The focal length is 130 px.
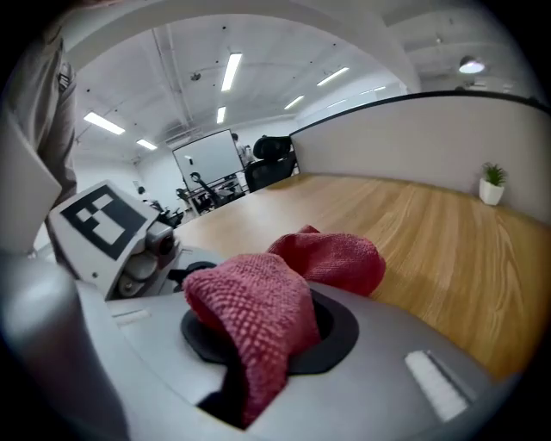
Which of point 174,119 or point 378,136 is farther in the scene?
point 174,119

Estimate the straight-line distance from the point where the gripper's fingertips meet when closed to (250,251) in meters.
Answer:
0.154

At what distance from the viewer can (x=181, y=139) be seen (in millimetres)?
4011

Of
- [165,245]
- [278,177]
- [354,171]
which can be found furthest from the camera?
[278,177]

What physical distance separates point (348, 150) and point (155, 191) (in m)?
5.960

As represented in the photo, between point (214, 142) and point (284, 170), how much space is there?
2.053m

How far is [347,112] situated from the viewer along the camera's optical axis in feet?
1.182

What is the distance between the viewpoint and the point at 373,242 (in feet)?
0.553

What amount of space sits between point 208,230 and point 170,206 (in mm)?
5381

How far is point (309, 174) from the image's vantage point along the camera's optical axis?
68.8 cm

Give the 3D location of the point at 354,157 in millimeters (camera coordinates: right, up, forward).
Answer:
(307, 227, 433)

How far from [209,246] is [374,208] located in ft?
1.344

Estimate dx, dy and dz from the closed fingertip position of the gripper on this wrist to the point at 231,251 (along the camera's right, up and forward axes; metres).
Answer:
(-0.090, -0.025, 0.167)

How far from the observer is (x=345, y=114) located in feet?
1.217

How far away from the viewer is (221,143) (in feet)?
7.401

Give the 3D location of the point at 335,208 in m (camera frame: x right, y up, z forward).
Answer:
(0.143, 0.016, 0.291)

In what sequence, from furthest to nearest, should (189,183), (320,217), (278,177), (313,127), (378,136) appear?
(189,183) → (278,177) → (313,127) → (378,136) → (320,217)

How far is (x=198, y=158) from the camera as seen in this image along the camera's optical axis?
2177mm

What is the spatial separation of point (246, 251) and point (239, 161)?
2582 millimetres

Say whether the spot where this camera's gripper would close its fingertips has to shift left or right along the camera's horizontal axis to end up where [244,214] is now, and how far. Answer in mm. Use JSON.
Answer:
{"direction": "left", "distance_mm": 101}

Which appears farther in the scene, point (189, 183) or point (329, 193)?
point (189, 183)

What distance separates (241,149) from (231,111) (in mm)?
3410

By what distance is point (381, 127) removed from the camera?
0.289 metres

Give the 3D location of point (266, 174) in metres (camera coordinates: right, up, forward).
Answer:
(-0.060, 0.289, 0.882)

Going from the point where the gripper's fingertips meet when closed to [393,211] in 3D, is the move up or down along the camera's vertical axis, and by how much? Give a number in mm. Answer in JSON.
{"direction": "up", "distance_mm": 61}

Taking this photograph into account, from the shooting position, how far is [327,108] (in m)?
4.154
